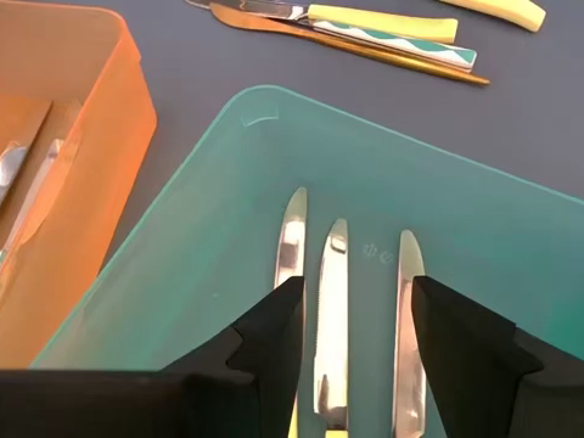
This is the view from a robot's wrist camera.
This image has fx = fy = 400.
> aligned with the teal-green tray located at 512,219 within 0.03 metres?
no
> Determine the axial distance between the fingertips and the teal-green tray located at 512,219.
about 0.073 metres
